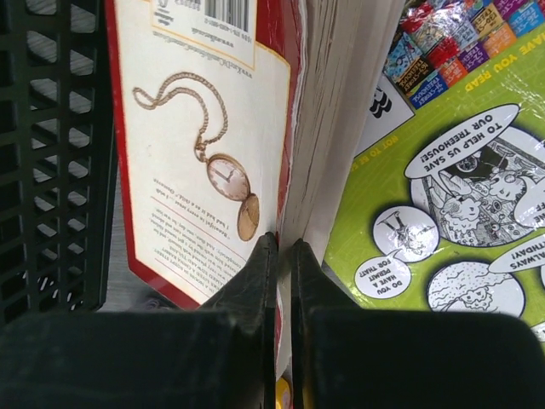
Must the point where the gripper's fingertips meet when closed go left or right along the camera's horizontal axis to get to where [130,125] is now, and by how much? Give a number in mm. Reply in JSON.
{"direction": "left", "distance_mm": 73}

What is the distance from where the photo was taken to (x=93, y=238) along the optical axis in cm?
25.5

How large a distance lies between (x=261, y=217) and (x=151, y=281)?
4.12 inches

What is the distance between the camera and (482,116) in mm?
121

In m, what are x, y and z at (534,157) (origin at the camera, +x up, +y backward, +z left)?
(0.016, -0.118, -0.088)

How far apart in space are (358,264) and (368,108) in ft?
0.235

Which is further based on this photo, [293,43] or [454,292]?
[454,292]

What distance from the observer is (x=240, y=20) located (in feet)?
0.416

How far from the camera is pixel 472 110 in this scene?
0.121 m

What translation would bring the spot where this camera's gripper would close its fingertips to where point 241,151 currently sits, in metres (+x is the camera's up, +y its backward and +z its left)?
(0.039, -0.002, 0.018)

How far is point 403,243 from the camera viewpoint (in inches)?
6.03

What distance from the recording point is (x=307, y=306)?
80 mm

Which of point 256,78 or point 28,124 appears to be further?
point 28,124

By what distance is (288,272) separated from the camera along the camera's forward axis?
0.346 feet

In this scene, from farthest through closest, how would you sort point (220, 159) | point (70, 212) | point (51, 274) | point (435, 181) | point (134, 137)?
point (51, 274)
point (70, 212)
point (134, 137)
point (220, 159)
point (435, 181)

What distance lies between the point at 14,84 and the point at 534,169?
7.93 inches

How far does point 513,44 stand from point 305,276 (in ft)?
0.312

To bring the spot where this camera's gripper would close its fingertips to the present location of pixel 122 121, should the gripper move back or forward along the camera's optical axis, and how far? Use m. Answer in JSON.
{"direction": "forward", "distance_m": 0.033}

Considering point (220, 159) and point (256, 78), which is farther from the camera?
point (220, 159)

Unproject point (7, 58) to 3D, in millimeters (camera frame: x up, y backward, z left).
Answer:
(59, -155, 108)

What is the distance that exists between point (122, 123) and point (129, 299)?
0.537ft

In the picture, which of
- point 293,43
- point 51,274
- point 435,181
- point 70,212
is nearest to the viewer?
point 293,43

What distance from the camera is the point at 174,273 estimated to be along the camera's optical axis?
0.694ft

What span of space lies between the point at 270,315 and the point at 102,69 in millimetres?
169

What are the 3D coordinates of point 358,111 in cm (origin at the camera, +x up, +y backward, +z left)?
(3.4, -13.1, -3.1)

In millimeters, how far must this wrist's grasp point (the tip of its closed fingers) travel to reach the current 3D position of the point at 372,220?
39

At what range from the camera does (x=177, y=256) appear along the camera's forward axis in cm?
20.4
